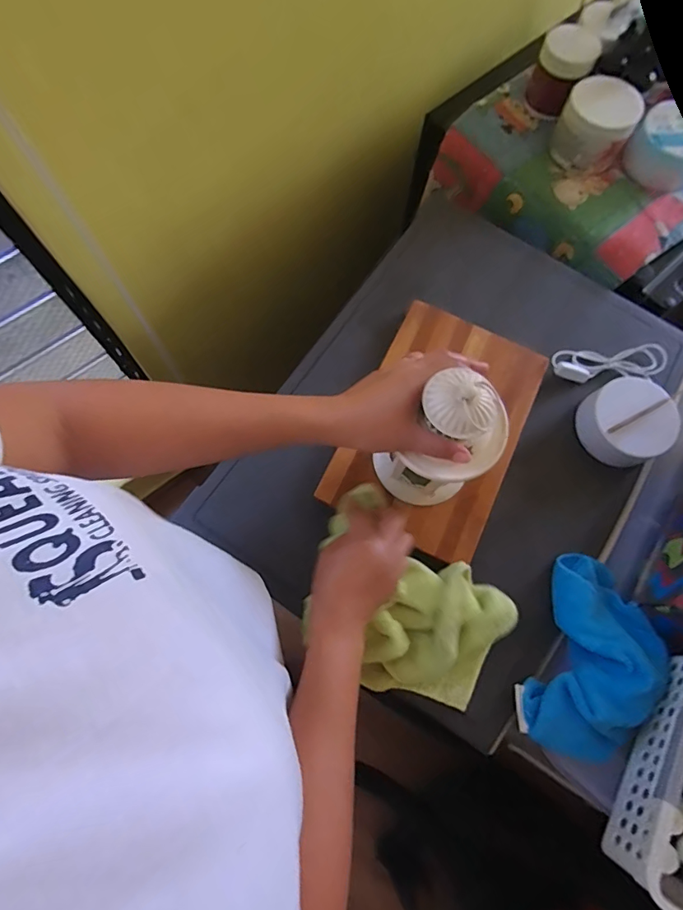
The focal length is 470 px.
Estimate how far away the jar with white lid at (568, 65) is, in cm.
63.5
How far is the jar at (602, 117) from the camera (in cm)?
61.9
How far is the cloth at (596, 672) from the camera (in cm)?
45.2
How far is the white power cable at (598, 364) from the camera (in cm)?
56.8
